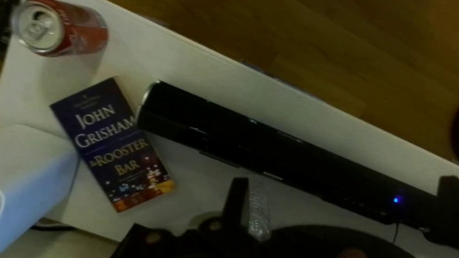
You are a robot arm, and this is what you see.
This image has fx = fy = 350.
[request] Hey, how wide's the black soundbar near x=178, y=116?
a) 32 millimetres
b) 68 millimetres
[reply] b
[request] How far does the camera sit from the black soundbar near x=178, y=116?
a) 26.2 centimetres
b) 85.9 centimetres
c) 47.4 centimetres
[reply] c
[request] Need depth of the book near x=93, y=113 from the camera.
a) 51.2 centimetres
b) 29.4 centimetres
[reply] a
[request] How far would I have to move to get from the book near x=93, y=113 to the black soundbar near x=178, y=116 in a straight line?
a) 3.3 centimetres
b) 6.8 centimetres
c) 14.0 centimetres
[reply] c
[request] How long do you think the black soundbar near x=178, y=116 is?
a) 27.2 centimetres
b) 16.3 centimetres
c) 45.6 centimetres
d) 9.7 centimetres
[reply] c
